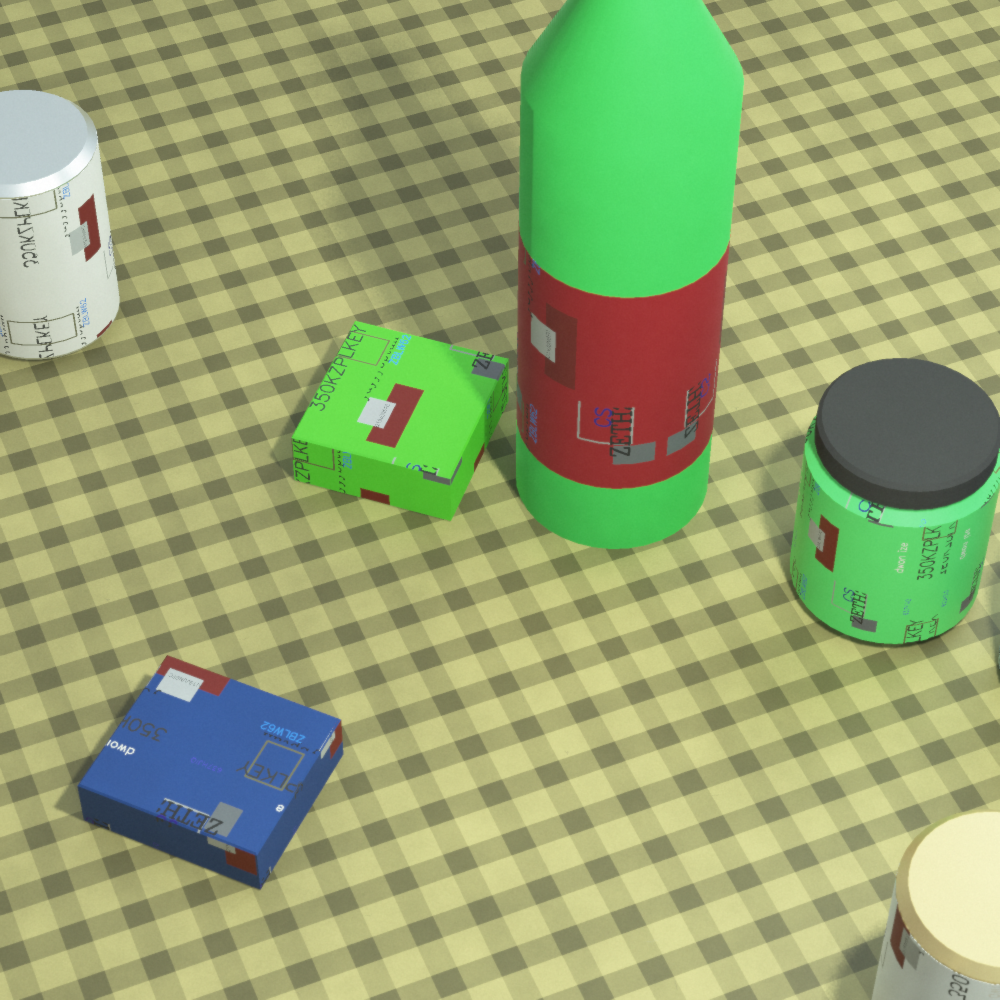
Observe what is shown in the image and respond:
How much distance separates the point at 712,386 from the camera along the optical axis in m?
1.17

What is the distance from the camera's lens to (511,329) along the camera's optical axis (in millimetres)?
1306

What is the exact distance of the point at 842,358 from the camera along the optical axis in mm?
1294

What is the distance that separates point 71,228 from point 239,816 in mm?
307

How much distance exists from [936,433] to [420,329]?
0.29m

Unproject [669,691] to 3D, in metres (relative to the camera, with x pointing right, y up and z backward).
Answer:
(0.072, -0.082, -1.159)

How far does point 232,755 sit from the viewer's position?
1.10 metres

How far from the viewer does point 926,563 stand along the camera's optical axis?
1.13 m

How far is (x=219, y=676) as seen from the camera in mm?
1131

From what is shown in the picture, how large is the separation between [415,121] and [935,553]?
0.42 meters

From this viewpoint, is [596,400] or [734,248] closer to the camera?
[596,400]

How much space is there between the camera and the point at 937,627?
1.17m

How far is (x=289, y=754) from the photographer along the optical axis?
110.4 cm

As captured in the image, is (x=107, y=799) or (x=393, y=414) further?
(x=393, y=414)

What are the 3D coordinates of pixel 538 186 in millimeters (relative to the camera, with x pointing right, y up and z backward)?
(15, 125, -1080)

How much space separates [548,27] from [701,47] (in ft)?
0.21

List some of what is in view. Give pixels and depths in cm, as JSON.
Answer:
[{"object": "jar", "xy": [896, 500], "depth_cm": 110.7}]

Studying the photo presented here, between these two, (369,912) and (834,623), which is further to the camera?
(834,623)
